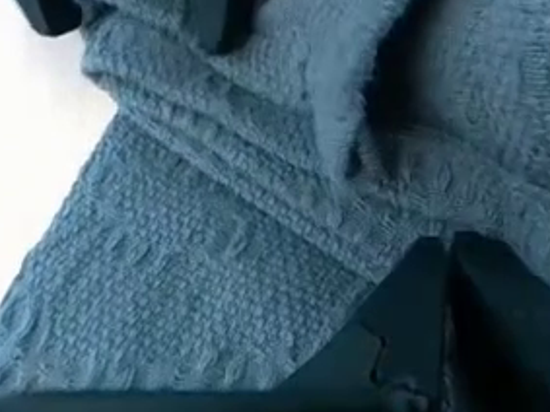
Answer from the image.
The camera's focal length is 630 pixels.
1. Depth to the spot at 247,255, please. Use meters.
Approx. 0.130 m.
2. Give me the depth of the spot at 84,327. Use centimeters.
Approx. 13.5 cm.
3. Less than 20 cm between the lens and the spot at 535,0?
Yep.
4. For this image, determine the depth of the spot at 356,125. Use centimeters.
Approx. 11.2 cm.
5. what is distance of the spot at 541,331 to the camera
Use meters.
Approx. 0.067 m.
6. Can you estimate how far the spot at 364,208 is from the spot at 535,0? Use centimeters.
Approx. 4.9 cm.
